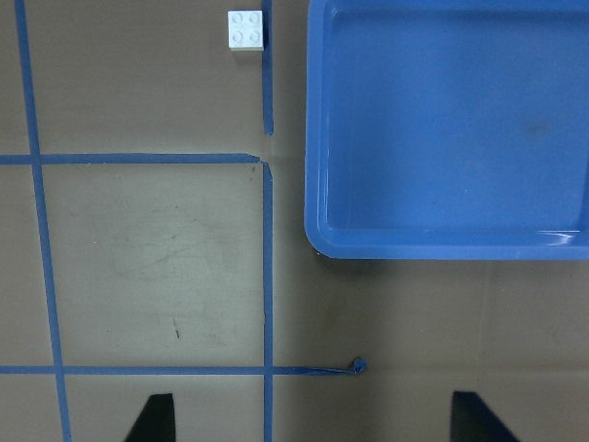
Query: Along the approach direction, how far is the tray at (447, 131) past the fingertips?
Result: around 31.7 centimeters
Query: Along the approach direction, how far is the white block past the fingertips?
Result: around 28.9 centimeters
Query: Quick one: is the white block leftward of the tool tip?
Result: yes
Query: Can you confirm the tray lies to the right of the end effector?
Result: yes
